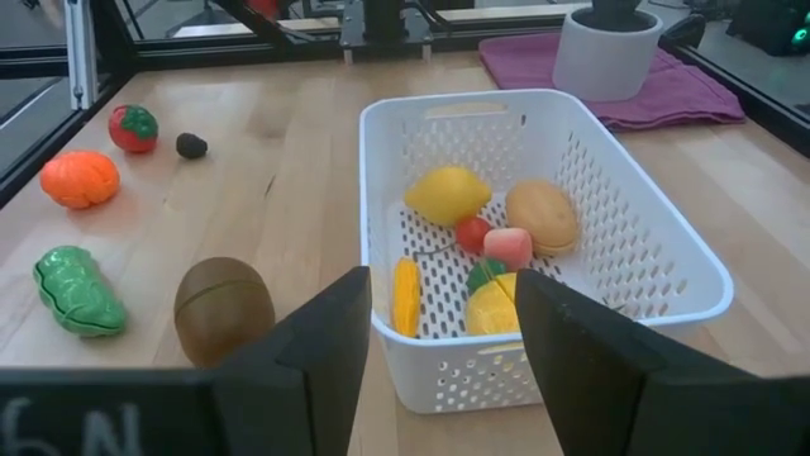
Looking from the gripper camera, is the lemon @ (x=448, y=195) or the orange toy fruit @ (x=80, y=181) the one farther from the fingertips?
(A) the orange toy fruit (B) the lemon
(A) the orange toy fruit
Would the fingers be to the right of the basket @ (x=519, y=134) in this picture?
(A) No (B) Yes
(A) No
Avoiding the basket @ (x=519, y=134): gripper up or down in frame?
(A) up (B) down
(B) down
